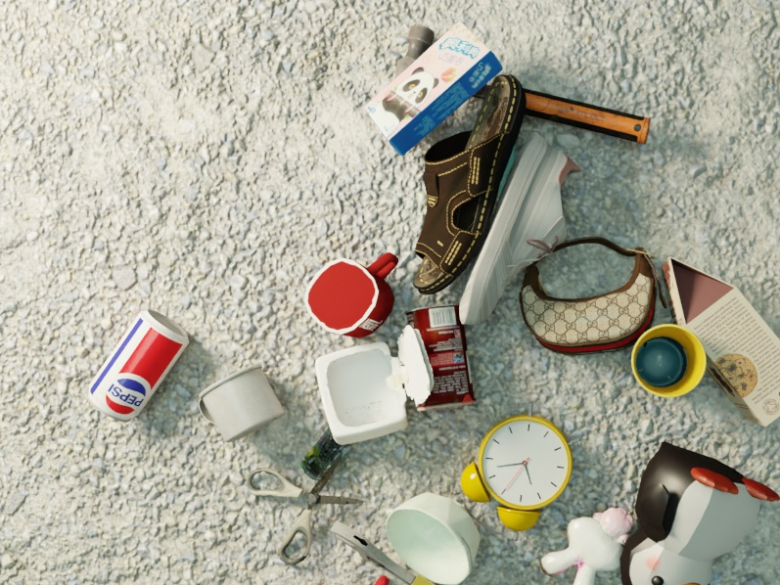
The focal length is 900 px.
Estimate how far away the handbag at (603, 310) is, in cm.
105.6
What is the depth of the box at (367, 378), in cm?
104.2
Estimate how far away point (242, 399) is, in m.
1.072
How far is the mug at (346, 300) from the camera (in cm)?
107.3
